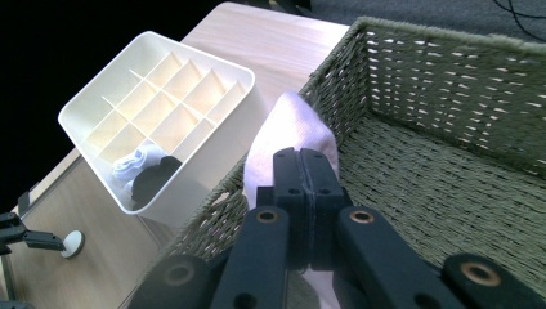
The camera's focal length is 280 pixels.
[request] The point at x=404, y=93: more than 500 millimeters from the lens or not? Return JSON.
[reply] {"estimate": false}
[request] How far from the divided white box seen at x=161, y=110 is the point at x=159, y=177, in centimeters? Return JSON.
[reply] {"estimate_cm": 15.5}
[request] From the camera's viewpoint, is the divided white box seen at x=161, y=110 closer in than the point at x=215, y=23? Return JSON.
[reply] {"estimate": true}
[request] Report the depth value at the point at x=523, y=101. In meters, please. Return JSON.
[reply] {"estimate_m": 0.190}
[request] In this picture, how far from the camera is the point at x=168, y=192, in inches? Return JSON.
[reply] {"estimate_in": 10.8}
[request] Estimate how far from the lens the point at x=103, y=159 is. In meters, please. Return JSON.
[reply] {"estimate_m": 0.379}
